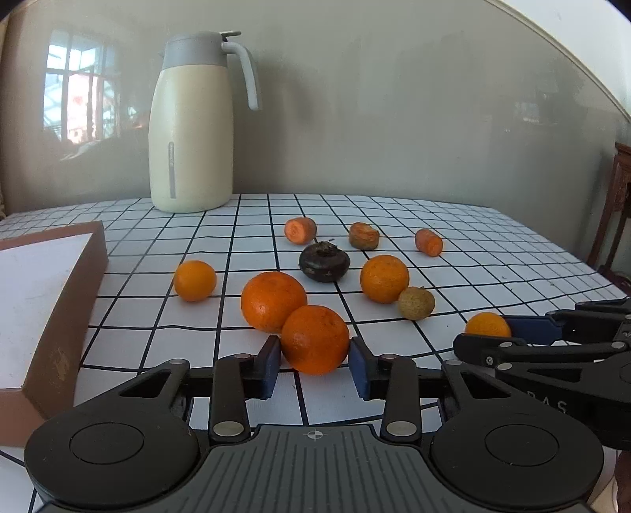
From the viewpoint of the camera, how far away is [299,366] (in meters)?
0.14

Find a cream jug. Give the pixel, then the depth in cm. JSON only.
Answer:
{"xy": [191, 126], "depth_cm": 33.7}

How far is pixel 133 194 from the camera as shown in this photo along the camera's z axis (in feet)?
1.59

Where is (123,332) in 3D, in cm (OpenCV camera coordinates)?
(-13.5, 4.2, 17.2)

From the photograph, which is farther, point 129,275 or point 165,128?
point 165,128

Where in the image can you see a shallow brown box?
[59,315]

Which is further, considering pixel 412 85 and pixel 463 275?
pixel 412 85

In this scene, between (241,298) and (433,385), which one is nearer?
(433,385)

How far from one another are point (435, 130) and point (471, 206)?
189 mm

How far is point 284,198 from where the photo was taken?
48.6 centimetres

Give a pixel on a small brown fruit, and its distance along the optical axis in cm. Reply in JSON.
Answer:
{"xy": [415, 302], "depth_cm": 20.5}

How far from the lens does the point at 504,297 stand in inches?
10.01

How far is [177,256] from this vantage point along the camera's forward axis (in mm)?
279

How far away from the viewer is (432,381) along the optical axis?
91 millimetres

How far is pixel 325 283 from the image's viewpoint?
0.839 ft

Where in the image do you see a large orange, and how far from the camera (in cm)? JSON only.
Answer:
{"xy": [314, 339], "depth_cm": 13.6}

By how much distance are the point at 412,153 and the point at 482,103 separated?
0.23 metres

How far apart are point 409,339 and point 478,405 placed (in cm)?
13.4

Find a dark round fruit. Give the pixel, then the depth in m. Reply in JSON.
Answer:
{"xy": [323, 262], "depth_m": 0.247}

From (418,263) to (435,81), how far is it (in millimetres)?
447

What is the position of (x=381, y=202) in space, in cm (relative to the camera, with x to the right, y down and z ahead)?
(11.9, -12.7, 51.4)

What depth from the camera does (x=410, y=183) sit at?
0.58 meters
